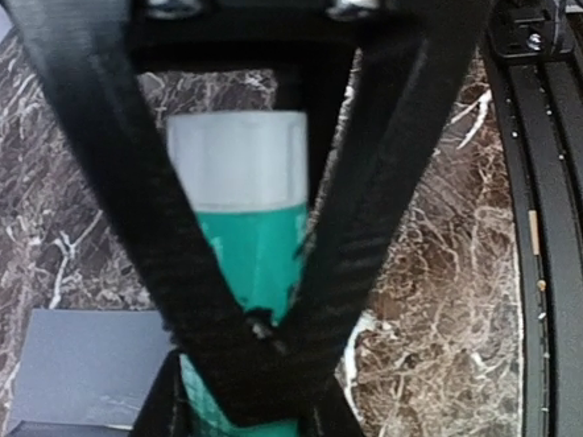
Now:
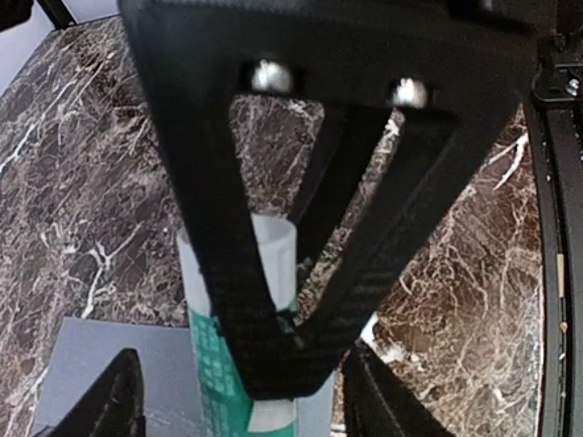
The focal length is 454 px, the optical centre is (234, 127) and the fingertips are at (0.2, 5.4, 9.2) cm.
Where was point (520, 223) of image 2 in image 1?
[487, 181]
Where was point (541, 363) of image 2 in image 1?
[520, 324]
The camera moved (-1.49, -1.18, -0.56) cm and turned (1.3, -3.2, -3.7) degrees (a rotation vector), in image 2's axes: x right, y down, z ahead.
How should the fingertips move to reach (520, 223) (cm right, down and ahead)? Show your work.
In image 1: (487, 181)
Lens distortion: too large to triangulate
Depth by eye ≈ 25.3 cm
Right of the camera ≈ 18.8 cm
Down from the camera ≈ 6.3 cm
From the fingertips = (right, down, depth) - fingertips = (18.8, 6.3, 25.3) - (0.2, 5.4, 9.2) = (18.6, 0.9, 16.1) cm
Between the fingers? no
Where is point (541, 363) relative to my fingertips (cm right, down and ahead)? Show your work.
In image 1: (520, 324)
Lens distortion: too large to triangulate
Depth by eye ≈ 19.2 cm
Right of the camera ≈ 17.5 cm
Down from the camera ≈ 13.4 cm
From the fingertips = (right, down, depth) - fingertips = (17.5, 13.4, 19.2) - (0.2, 5.4, 9.2) = (17.3, 8.0, 10.0) cm
Between the fingers? no
